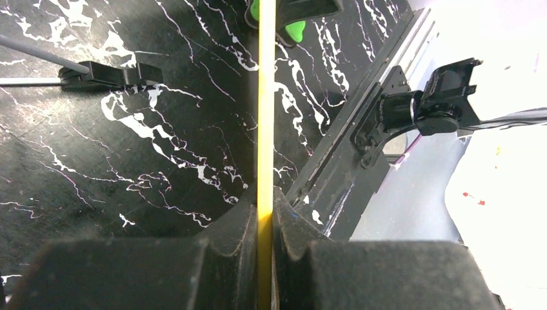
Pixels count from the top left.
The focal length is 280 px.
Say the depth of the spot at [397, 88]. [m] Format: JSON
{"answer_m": 0.511}
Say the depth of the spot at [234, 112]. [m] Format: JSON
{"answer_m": 0.308}
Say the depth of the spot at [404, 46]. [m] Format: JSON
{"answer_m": 0.536}
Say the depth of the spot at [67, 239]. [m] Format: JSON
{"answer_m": 0.217}
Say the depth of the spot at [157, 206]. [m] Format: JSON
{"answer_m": 0.259}
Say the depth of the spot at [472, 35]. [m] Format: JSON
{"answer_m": 0.580}
